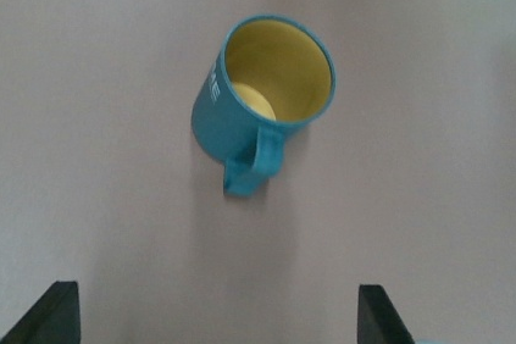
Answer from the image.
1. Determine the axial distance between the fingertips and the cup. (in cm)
around 22.2cm
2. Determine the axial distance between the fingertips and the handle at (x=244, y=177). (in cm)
around 16.5cm
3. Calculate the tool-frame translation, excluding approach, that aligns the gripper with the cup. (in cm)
right 2.5cm and up 6.9cm
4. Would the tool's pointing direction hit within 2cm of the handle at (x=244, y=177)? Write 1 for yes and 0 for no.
1
